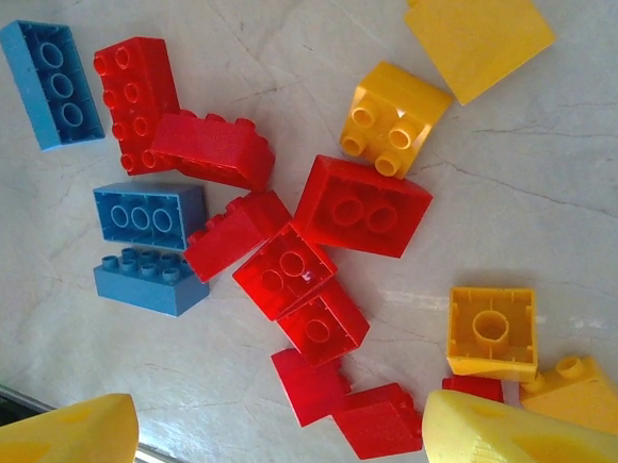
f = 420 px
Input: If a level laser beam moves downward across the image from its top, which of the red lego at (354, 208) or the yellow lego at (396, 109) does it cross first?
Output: The yellow lego.
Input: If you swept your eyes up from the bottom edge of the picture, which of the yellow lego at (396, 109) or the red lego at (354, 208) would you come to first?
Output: The red lego.
